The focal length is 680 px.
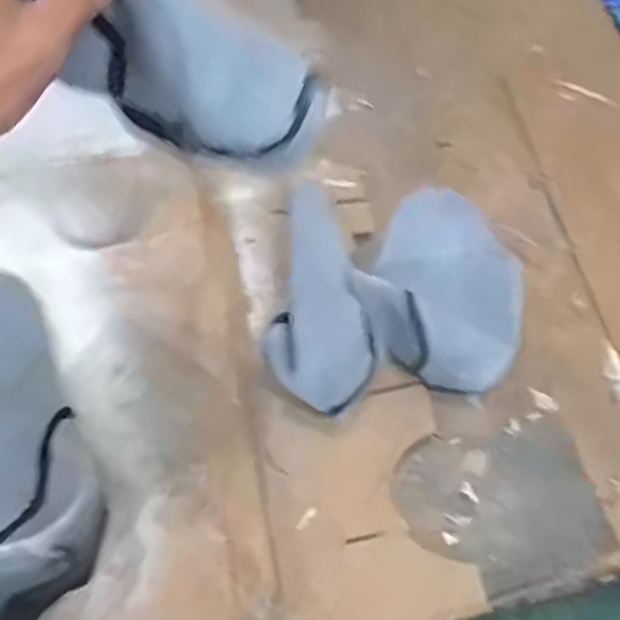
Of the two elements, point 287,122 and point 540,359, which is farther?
point 540,359

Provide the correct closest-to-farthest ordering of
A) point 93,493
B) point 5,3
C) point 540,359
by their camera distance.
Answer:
point 5,3 → point 93,493 → point 540,359

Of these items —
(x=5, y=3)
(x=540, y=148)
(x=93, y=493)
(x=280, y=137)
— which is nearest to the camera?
(x=5, y=3)

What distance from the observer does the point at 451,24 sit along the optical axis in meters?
1.011

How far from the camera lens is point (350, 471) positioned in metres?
0.687

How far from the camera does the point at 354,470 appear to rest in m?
0.689

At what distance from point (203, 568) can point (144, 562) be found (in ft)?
0.183

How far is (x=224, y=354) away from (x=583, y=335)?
16.58 inches

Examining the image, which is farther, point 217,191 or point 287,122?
point 217,191

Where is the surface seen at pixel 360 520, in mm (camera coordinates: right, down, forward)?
(50, 208, 676)

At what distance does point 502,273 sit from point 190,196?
389 mm

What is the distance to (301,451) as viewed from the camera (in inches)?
27.16

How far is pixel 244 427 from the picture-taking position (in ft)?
2.288

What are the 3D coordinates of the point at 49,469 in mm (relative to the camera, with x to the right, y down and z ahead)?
(-218, 133, 579)

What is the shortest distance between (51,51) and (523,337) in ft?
2.064

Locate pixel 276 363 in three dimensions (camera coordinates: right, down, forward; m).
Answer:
(-0.035, 0.056, 0.721)

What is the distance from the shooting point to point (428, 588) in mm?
669

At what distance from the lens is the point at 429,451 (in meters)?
0.716

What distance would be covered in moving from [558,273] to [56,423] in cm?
59.8

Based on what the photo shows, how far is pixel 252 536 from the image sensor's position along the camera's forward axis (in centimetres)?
65.6

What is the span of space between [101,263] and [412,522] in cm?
43.1

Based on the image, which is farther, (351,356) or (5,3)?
(351,356)

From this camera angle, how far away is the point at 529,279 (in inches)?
32.90
